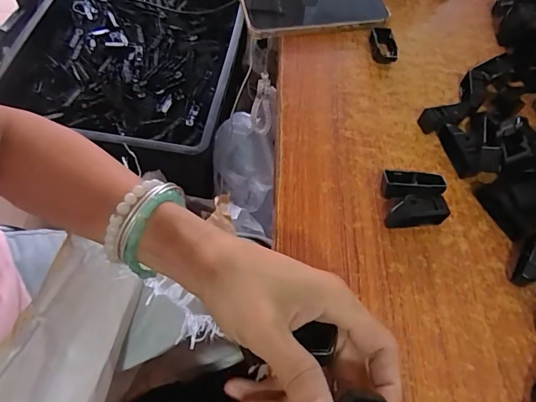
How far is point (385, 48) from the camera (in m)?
0.454
